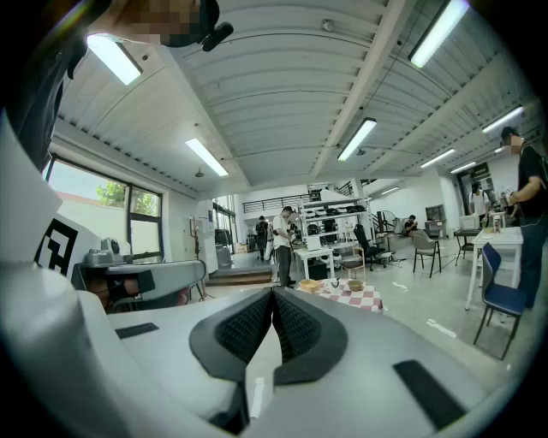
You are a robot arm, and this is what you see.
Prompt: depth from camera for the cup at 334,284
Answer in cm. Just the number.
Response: 80.4

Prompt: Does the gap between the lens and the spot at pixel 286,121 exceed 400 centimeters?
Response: no

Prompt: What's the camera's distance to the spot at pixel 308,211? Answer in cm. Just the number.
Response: 337.8

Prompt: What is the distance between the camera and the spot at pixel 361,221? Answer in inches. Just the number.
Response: 144.7

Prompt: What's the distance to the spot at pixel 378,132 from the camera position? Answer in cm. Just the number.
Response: 194.4

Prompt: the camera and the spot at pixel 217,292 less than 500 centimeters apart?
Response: yes

